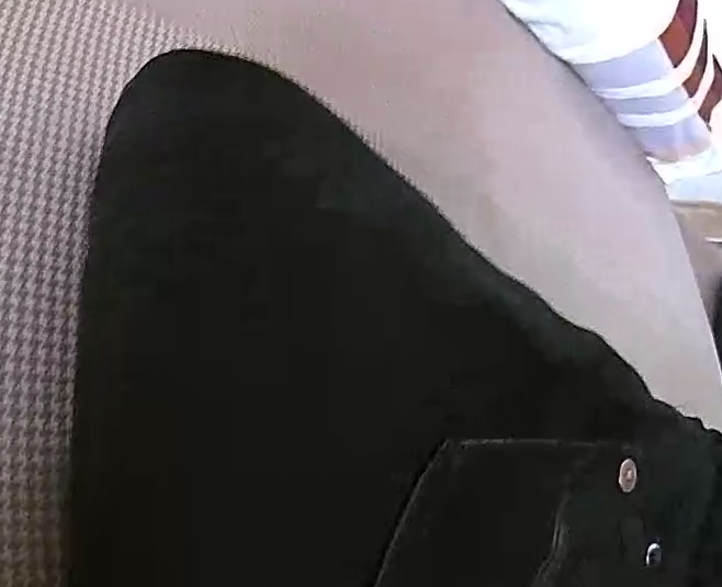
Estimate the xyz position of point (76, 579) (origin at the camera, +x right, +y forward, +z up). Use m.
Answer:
(-0.049, 0.101, -0.047)

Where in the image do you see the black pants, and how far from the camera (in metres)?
(317, 440), 0.135 metres

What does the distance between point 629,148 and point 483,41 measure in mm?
296

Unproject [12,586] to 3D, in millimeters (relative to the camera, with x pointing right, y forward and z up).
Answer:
(-62, 100, -49)

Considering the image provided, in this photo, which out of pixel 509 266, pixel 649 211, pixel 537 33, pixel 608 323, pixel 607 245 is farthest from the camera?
pixel 649 211

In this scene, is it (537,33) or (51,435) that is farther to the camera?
(537,33)

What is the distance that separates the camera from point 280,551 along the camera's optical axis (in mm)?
121

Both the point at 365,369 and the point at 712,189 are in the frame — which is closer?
the point at 365,369

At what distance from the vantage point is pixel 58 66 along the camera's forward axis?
0.15m

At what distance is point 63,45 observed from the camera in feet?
0.52

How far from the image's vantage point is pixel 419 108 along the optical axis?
29.2 cm

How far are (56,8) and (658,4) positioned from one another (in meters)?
0.46

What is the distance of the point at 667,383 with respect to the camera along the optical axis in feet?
1.49

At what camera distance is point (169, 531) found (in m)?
0.11

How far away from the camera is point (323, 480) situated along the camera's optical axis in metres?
0.13

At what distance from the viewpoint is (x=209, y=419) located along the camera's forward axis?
0.412ft

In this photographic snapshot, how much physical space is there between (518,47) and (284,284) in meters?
0.38

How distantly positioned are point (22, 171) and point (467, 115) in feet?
0.79
